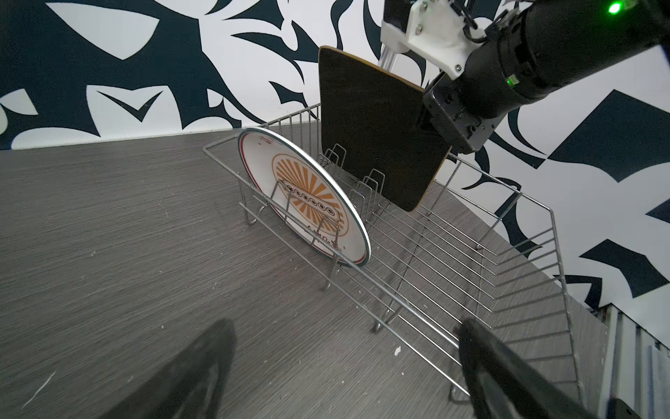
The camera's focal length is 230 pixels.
the small round plate at pixel (280, 166) approach depth from fingertips (cm): 21.3
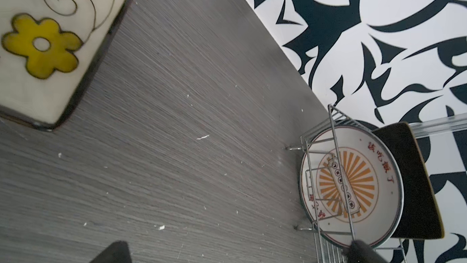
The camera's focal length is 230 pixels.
the round white plate at pixel (368, 162) approach depth from fingertips (cm): 24.9
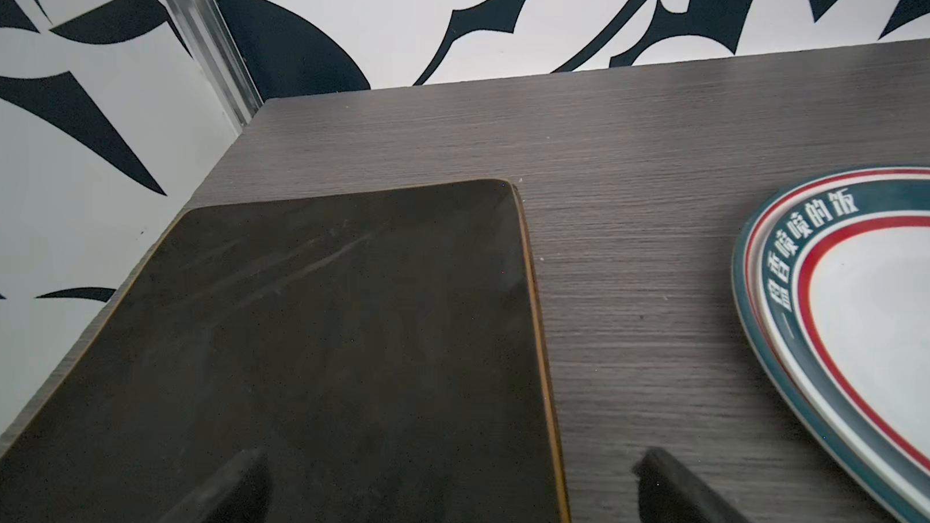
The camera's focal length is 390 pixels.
the plate at pixel (861, 253) approach depth from fingertips (cm): 10.5
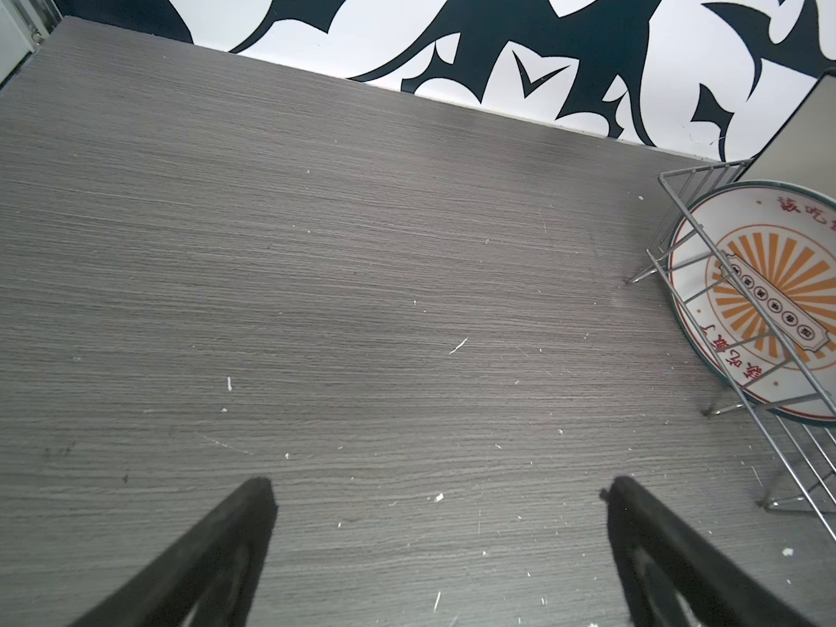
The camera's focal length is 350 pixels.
the round plate at pixel (817, 266) approach depth from fingertips (cm): 18.2
